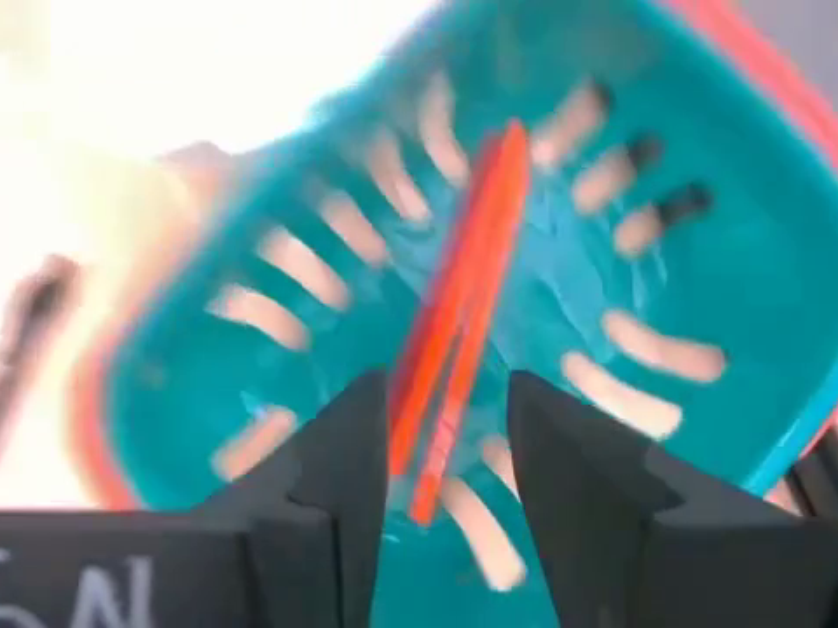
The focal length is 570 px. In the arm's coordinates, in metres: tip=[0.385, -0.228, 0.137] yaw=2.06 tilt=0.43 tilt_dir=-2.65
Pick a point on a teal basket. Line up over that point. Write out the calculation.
Teal basket: pixel (735, 262)
Where the gripper would land: (411, 377)
Offset right in the image ≈ 0.116 m
Offset up in the image ≈ 0.044 m
Image right, in the arm's axes = (cos(yaw), sin(yaw)) = (cos(2.06), sin(2.06)) = (-0.470, 0.883)
Image up, in the arm's axes = (-sin(yaw), cos(yaw)) = (-0.883, -0.470)
Move = offset right × image right + offset up × image up = 0.116 × (-0.470, 0.883) + 0.044 × (-0.883, -0.470) = (-0.093, 0.082) m
New position = tip + move = (0.385, -0.228) + (-0.093, 0.082) = (0.292, -0.146) m
Length of the move = √((-0.093)² + 0.082²) = 0.124 m
Lined up before the move (within 0.02 m)? 0.124 ≥ 0.02, so no
